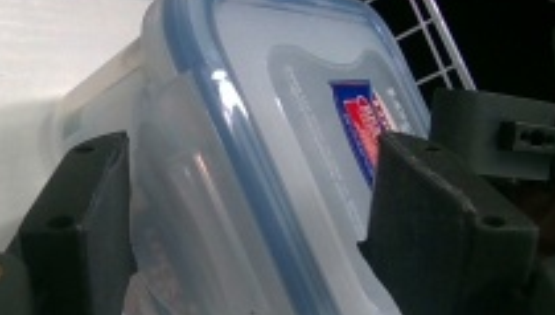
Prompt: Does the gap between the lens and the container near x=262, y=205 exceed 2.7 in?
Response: Yes

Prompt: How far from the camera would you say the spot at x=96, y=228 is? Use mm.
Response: 82

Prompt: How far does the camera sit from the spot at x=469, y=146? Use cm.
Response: 16.7

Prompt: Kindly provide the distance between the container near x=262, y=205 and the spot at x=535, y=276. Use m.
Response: 0.073

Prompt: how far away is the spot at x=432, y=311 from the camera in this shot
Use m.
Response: 0.089

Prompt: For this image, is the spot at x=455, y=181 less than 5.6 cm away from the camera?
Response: No

